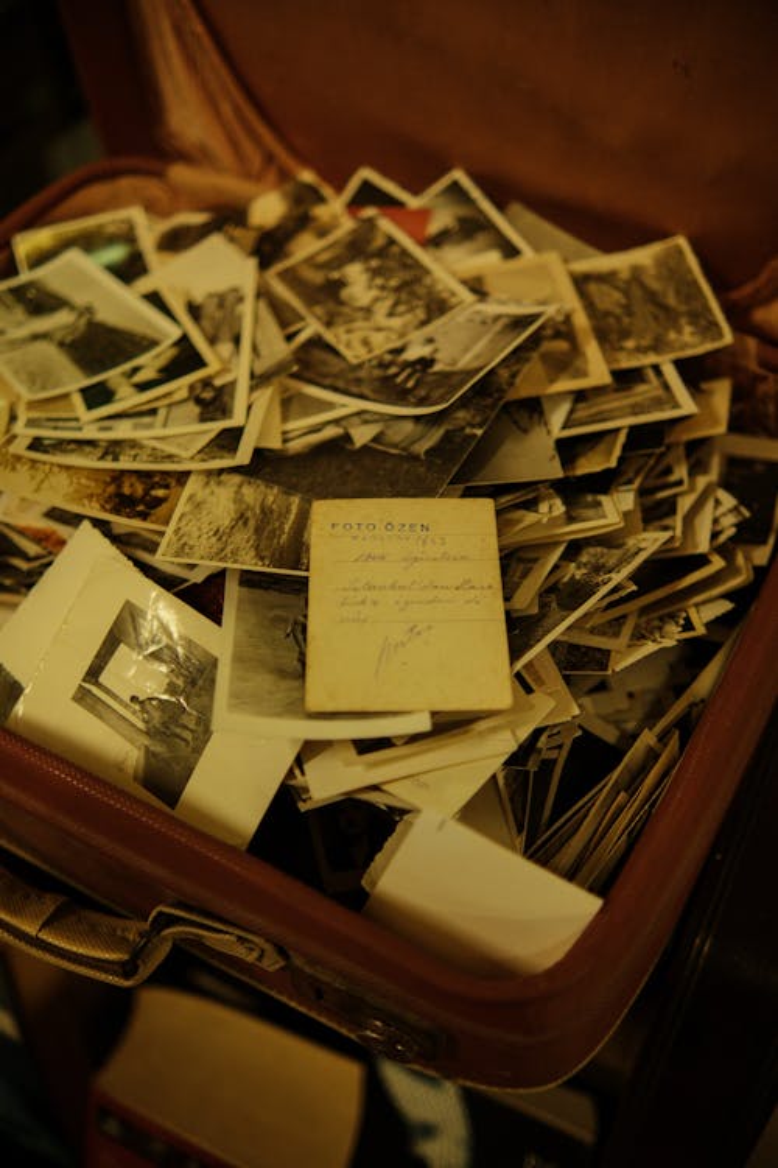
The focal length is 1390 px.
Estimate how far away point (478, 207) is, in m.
0.696
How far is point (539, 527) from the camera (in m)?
0.574
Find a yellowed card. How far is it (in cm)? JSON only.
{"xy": [405, 606], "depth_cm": 54.0}
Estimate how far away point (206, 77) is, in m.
0.744
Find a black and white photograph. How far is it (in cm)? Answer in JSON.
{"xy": [419, 360], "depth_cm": 62.2}
